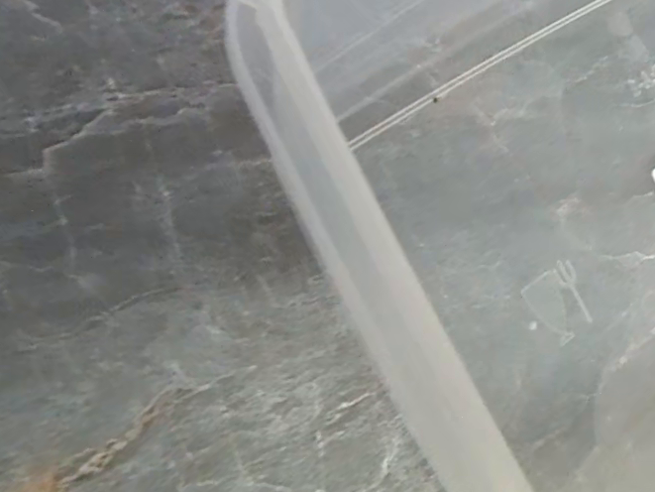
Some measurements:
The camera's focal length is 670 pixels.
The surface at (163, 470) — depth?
0.190 m
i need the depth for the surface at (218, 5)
0.203 m
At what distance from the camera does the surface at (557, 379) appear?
0.207 m
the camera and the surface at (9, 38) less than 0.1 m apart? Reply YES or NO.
NO
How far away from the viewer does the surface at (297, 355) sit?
0.197 m
